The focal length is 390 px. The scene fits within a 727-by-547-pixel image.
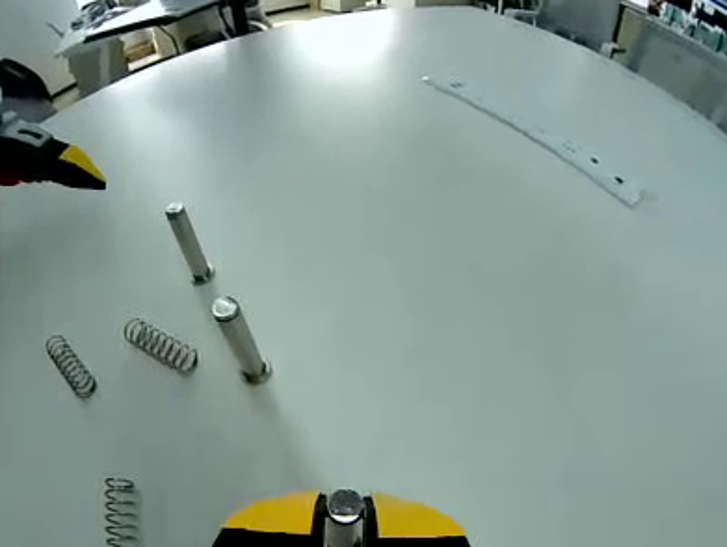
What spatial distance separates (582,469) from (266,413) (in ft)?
0.543

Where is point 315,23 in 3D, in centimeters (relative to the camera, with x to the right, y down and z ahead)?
(-9.0, -52.1, 69.3)

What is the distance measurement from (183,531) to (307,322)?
131 mm

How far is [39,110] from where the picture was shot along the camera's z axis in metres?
0.834

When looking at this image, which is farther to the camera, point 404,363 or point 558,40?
point 558,40

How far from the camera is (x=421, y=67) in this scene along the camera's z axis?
1.616 ft

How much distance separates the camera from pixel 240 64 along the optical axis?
523 mm

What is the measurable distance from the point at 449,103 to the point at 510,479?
15.15 inches

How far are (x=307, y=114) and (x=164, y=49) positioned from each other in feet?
12.041

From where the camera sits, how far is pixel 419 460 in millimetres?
168

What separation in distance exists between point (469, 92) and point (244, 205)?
31.9 centimetres

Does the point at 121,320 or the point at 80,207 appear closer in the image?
the point at 121,320

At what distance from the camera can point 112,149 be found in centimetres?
37.0

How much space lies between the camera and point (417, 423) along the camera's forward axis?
18.0 cm

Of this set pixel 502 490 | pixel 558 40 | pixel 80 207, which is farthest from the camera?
pixel 558 40

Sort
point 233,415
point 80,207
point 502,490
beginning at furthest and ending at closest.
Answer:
point 80,207
point 233,415
point 502,490

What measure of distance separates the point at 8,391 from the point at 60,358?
0.057 metres

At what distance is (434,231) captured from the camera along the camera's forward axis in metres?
0.268

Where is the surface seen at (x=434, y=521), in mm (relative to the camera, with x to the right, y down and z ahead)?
(19, 61, 83)

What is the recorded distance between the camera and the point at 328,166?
320 mm

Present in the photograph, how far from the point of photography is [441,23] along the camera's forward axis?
70.7 cm

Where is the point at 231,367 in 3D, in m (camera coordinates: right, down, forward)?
(-0.071, 0.050, 0.199)

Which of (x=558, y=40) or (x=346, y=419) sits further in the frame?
(x=558, y=40)
